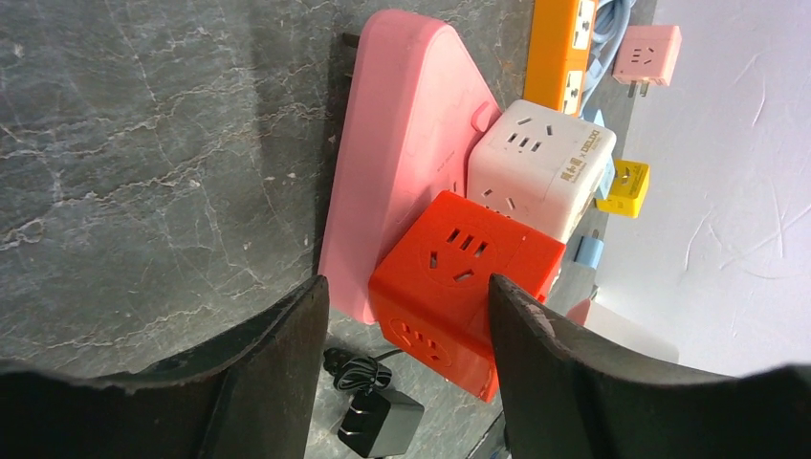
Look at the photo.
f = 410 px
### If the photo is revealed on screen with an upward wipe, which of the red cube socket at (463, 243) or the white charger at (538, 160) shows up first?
the red cube socket

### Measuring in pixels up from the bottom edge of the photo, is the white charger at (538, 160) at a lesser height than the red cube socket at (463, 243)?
no

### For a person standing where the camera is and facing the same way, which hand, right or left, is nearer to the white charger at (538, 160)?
right

